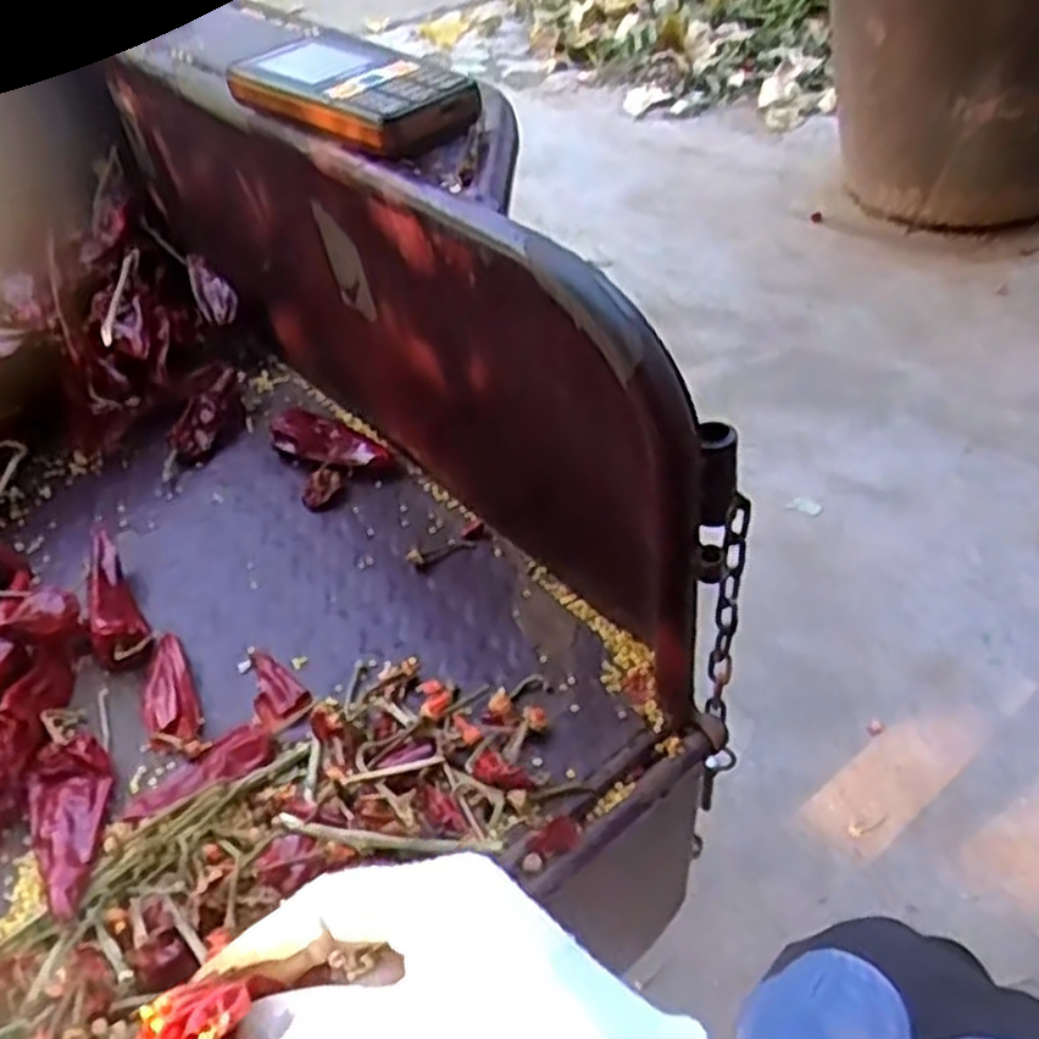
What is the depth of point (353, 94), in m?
0.427
